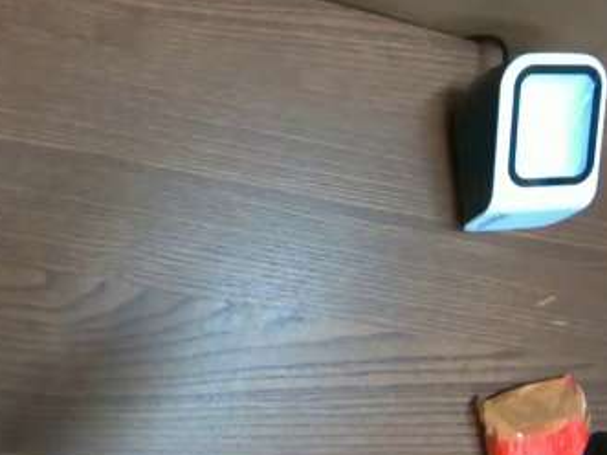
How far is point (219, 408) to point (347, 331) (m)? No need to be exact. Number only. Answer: 0.11
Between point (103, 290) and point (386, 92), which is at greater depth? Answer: point (386, 92)
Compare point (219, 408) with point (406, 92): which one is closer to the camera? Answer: point (219, 408)
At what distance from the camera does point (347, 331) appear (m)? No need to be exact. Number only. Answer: 0.46
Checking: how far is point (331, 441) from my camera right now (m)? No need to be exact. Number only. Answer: 0.44
